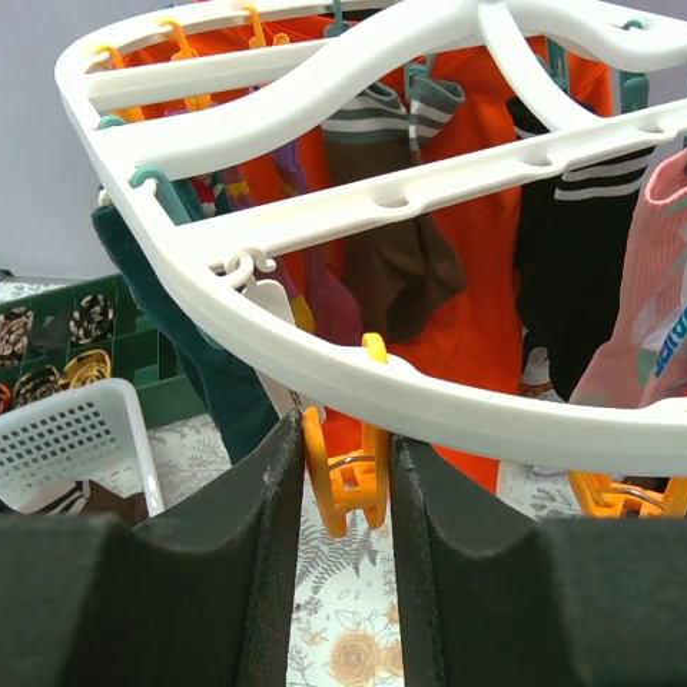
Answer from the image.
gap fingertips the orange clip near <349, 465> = 15 mm
